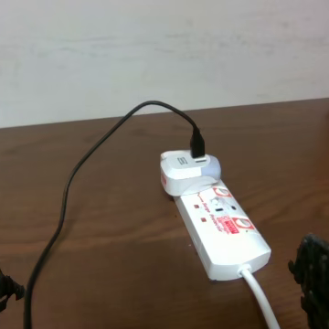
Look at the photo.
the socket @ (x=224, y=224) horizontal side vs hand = right
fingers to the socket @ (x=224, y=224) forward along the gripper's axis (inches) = 7.2
